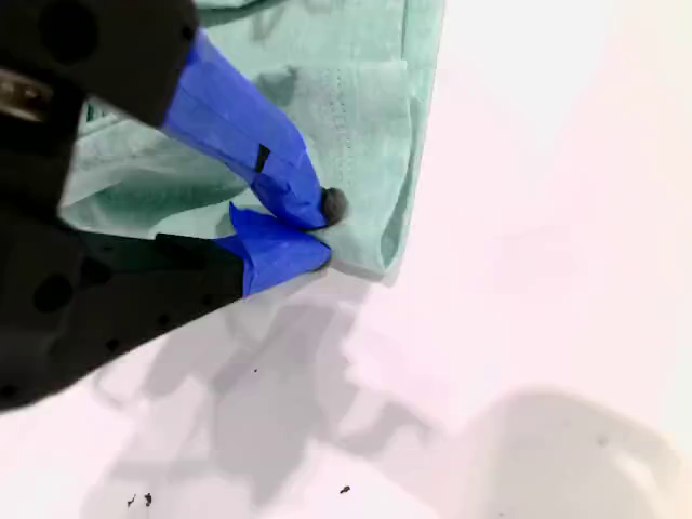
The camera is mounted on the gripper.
Depth of the point at (415, 209) from the viewer?
[1] 14.5 cm
[2] 9.1 cm
1
How far into the scene is the point at (429, 455), counting from the camera?
[1] 13.1 cm
[2] 8.7 cm
[3] 19.8 cm
[4] 5.7 cm
1
In this picture, how far from the camera is the point at (483, 322)?
[1] 13.2 cm
[2] 6.2 cm
1
Does the point at (531, 271) lie beyond 20 cm of the camera?
[1] Yes
[2] No
2
